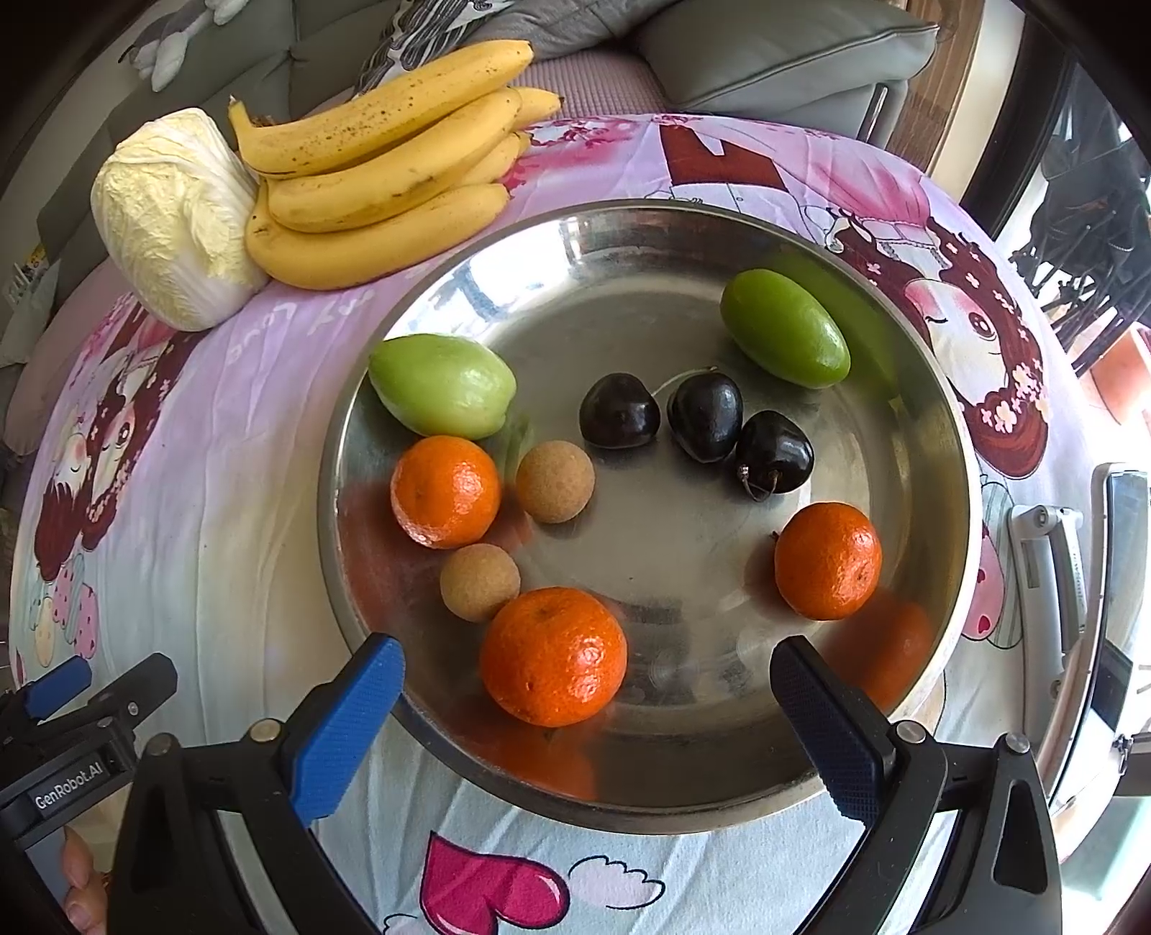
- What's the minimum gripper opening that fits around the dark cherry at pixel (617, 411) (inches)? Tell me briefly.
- Around 1.1 inches, I'd say.
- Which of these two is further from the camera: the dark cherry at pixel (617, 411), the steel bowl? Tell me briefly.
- The steel bowl.
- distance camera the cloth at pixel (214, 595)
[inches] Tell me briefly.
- About 6.1 inches from the camera.
